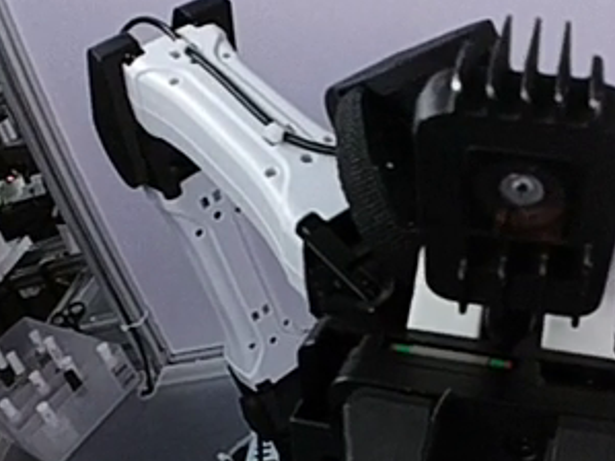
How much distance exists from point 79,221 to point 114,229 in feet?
0.145

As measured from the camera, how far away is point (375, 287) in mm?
290

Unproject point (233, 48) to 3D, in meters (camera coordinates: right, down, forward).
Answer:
(-0.052, -0.122, 0.470)

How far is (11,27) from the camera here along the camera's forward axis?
0.727 meters

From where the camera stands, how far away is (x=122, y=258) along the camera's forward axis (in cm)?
85.8

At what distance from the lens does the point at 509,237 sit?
125mm

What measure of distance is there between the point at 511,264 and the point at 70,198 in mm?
757

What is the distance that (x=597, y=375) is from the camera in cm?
15.7

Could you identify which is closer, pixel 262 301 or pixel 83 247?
pixel 262 301

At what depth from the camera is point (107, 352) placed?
871 millimetres

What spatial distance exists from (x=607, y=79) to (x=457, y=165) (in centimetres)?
62.7

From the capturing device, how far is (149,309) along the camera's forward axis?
0.890 m

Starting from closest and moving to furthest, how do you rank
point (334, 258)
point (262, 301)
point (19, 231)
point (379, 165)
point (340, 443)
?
1. point (340, 443)
2. point (379, 165)
3. point (334, 258)
4. point (262, 301)
5. point (19, 231)

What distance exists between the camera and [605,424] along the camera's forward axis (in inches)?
5.38

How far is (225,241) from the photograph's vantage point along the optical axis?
19.96 inches

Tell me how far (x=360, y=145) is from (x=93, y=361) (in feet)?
2.354

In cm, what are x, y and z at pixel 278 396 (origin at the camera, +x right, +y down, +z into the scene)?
(-2.5, 13.4, 57.0)

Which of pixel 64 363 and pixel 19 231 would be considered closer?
pixel 64 363

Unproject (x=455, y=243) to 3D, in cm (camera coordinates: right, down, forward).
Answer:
(2.8, 0.2, 13.0)

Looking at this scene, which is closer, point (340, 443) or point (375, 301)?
point (340, 443)

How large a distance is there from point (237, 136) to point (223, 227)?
13.7cm

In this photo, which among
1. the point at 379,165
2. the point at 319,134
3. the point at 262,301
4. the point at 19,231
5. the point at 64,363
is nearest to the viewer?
the point at 379,165
